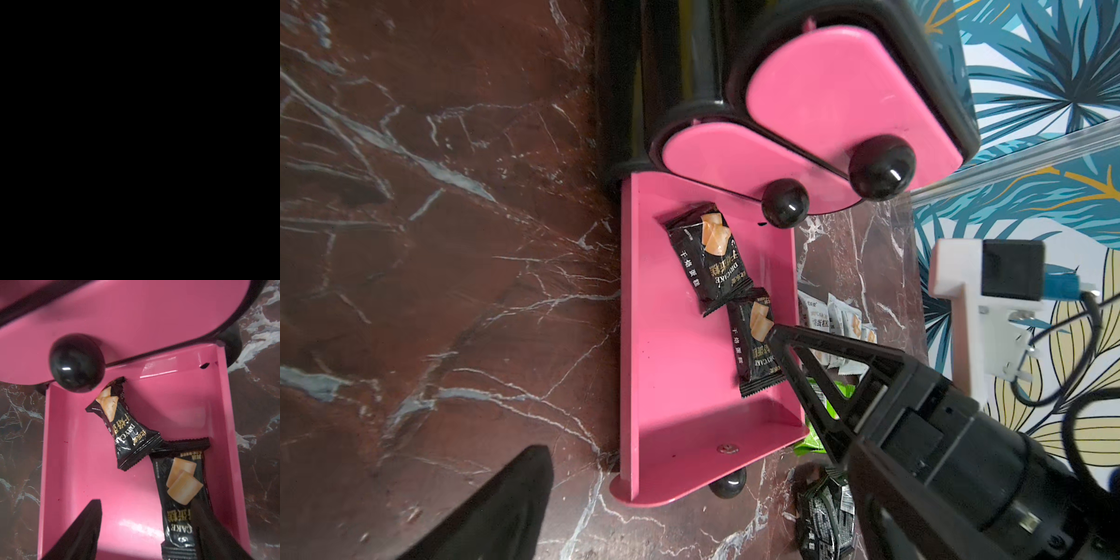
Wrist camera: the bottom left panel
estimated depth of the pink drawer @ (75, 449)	180 mm
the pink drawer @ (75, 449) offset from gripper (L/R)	left: 81 mm
